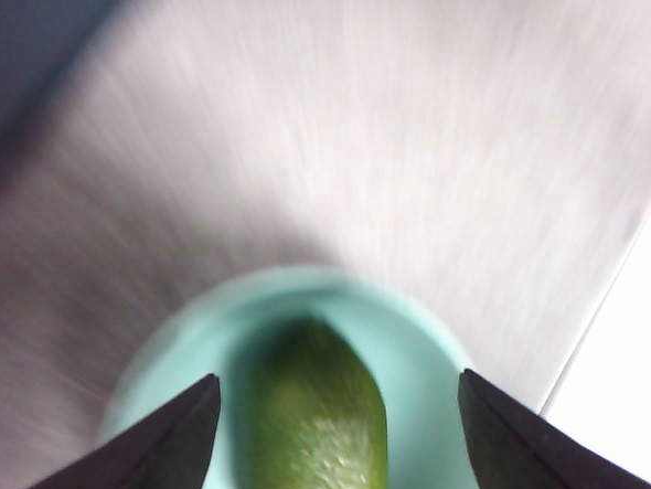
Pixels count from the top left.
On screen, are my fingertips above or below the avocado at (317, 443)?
above
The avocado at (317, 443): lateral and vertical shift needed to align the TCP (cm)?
left: 0.9 cm and down: 3.7 cm
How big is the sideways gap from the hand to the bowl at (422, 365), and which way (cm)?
right: 2.8 cm
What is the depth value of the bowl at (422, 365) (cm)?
18.1 cm
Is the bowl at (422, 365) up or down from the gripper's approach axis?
down
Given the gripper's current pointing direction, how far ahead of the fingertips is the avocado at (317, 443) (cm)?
2.3 cm
